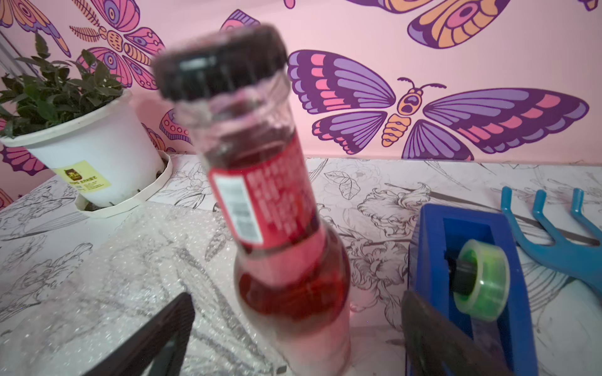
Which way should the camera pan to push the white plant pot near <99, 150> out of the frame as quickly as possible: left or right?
right
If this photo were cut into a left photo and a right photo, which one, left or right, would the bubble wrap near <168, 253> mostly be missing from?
right
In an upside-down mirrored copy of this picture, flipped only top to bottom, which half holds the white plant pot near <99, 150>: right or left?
left
